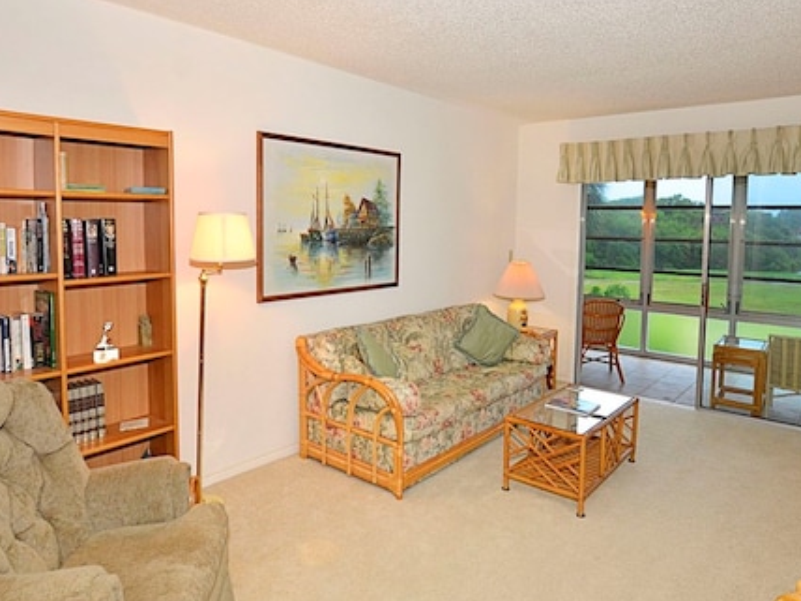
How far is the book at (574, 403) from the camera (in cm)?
430.9
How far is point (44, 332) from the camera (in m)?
3.04
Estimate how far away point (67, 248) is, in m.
3.09
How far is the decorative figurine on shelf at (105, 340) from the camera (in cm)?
328.5
